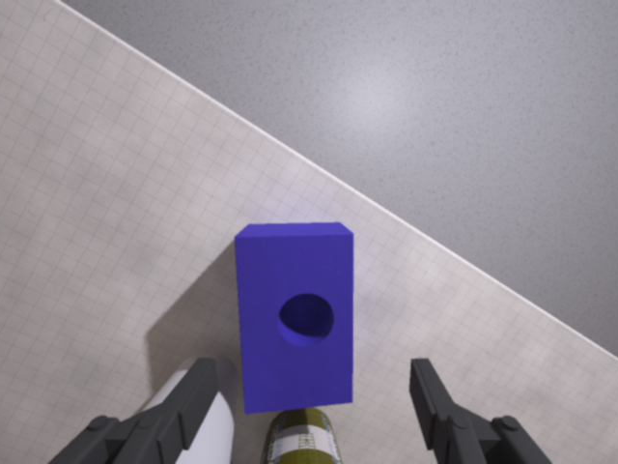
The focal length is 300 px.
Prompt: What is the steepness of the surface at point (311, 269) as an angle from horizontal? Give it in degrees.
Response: 0

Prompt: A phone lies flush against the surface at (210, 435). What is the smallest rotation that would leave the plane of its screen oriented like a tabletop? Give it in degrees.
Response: 85

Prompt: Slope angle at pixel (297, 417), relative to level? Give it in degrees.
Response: 84

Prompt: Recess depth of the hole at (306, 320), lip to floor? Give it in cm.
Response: 2.5

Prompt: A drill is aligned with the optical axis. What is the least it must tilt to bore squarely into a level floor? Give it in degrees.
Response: 9

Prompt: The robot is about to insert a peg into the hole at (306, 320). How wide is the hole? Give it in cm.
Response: 3.5

